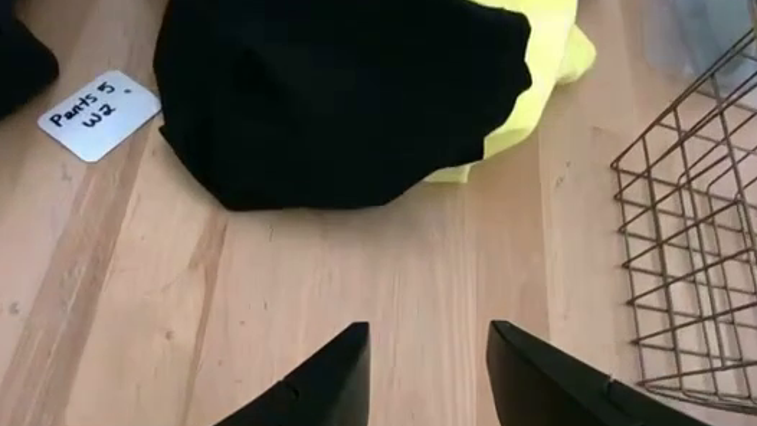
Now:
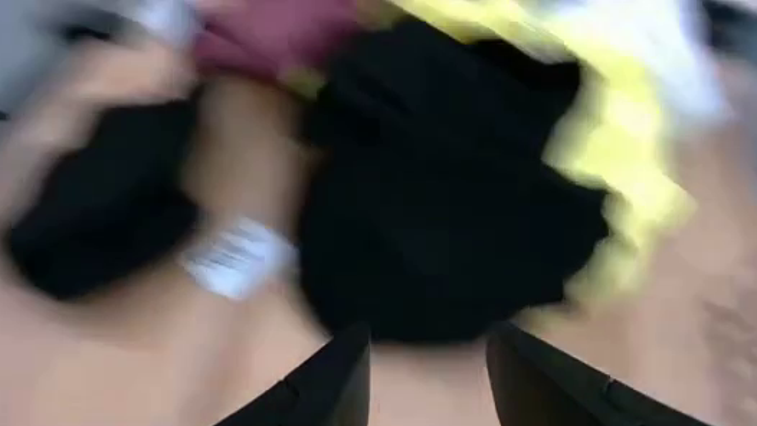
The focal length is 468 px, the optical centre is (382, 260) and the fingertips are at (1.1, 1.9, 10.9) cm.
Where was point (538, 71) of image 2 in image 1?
out of view
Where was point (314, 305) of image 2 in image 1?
[189, 166]
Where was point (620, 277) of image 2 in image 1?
[529, 126]
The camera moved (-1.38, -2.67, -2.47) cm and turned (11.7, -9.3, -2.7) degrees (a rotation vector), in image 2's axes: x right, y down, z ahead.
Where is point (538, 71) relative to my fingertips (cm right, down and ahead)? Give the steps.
Match in image 1: out of view, so can't triangulate
Depth ≈ 24.5 cm
Right of the camera ≈ 8.3 cm
Down from the camera ≈ -10.0 cm
Offset = (right, down, depth) - fingertips = (8.3, -10.0, 24.5) - (1.1, 1.9, 10.9) = (7.2, -11.9, 13.6) cm
Between the fingers? no
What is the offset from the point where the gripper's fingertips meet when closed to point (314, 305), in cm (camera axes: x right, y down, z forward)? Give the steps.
Match in image 1: (189, 166)
Lens distortion: small
Corrected for the turn = (189, 166) rotated by (-11.7, 9.3, 2.7) degrees = (278, 259)
Parallax in y = 259 - 305 = -46 px
Pixels from centre = 259 - 260 = -1 px
Depth = (focal length · move down - pixels from centre · move ahead) / parallax = (468 · (-2.67) - (-1) · (-2.47)) / (-46) = (-1249.56 - 2.47) / (-46) = -1252.03 / (-46) = 27.2 cm
Right of the camera = (x - centre x) · depth / focal length = (314 - 382) · 27.2 / 468 = -4.0 cm
Down from the camera = (y - centre y) · depth / focal length = (305 - 260) · 27.2 / 468 = 2.6 cm
Offset = (right, down, depth) - fingertips = (-4.0, 2.6, 27.2) - (1.1, 1.9, 10.9) = (-5.1, 0.7, 16.3) cm
Between the fingers? no
